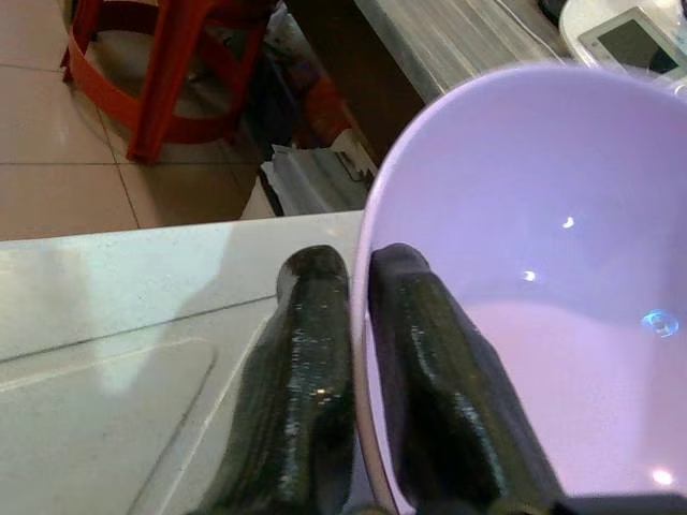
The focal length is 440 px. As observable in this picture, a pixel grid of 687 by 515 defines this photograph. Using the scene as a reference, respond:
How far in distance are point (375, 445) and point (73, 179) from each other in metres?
1.03

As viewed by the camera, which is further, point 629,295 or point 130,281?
point 629,295

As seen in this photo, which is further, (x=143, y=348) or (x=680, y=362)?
(x=680, y=362)

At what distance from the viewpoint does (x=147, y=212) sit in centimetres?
96.1

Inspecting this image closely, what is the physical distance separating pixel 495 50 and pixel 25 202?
0.87m

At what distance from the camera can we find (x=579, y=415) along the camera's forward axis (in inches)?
5.37

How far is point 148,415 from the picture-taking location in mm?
93

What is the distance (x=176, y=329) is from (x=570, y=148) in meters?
0.12

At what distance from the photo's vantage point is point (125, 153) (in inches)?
39.99

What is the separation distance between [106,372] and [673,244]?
171 mm

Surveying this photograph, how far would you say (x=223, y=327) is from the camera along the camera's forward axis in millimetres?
114

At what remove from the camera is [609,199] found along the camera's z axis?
0.14 m

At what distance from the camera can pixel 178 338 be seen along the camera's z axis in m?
0.11

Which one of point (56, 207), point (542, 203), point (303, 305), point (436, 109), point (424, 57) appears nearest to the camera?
point (303, 305)

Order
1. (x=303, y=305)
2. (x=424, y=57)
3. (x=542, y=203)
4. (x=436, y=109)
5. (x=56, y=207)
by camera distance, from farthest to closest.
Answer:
(x=56, y=207) > (x=424, y=57) > (x=542, y=203) > (x=436, y=109) > (x=303, y=305)

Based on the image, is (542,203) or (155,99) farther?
(155,99)

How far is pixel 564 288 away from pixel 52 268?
0.15 metres

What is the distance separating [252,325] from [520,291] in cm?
9.0

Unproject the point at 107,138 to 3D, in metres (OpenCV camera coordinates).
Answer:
(-0.550, -0.262, 1.015)

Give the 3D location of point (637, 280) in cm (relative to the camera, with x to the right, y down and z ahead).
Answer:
(10.1, 1.0, 14.7)

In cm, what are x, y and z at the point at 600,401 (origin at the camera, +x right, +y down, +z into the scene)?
(8.4, 4.9, 13.9)

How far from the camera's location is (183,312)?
0.362 feet

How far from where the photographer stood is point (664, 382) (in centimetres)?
14.0
